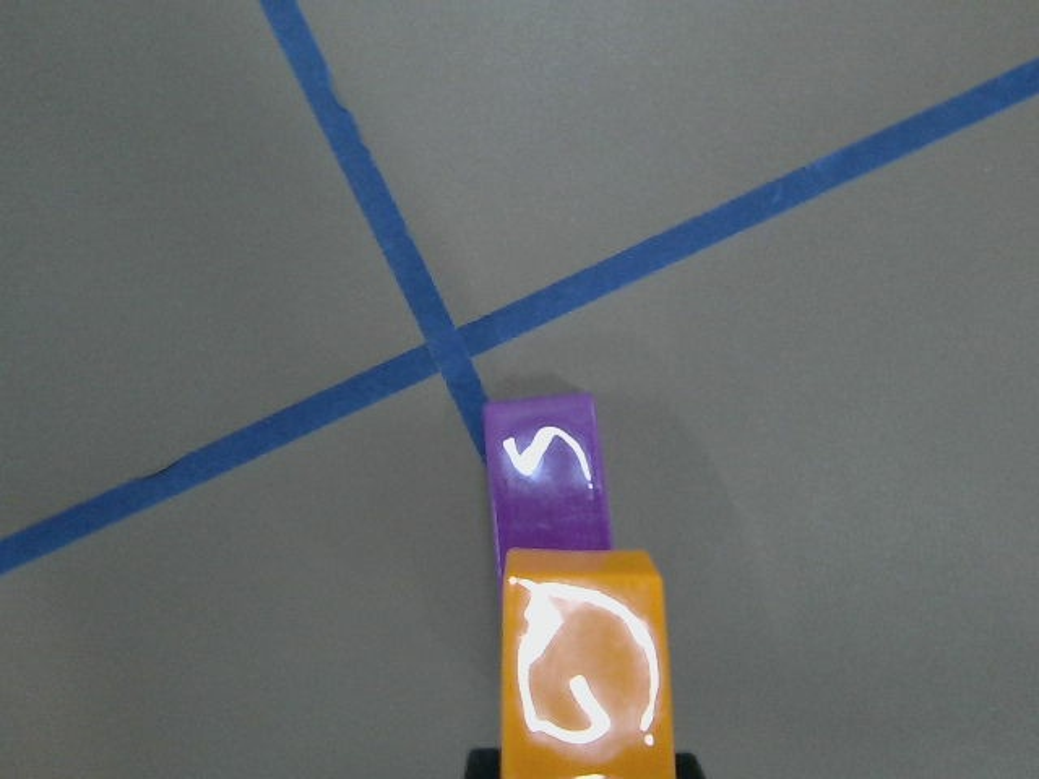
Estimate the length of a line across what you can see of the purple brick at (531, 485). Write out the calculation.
True size ≈ 3.1 cm
Edges: (488, 490), (603, 479)
Size in the image = √((603 − 488)² + (490 − 479)²) = 116 px
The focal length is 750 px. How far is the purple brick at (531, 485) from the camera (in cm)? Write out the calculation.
Distance = focal length × true size / size in the image = 750 × 3.1 / 116 = 20.0 cm
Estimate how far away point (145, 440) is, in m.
0.229
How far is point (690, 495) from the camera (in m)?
0.229
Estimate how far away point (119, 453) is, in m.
0.229
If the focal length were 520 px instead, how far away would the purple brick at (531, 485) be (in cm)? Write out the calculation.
Distance = focal length × true size / size in the image = 520 × 3.1 / 116 = 13.9 cm
